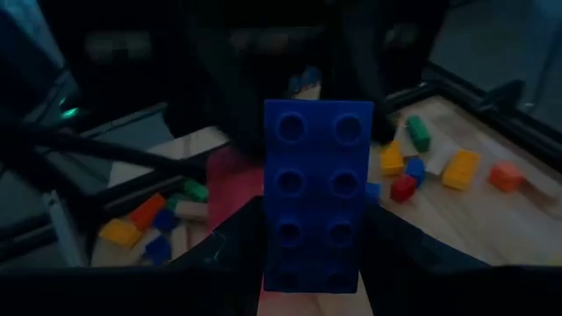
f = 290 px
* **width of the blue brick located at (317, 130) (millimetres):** 32
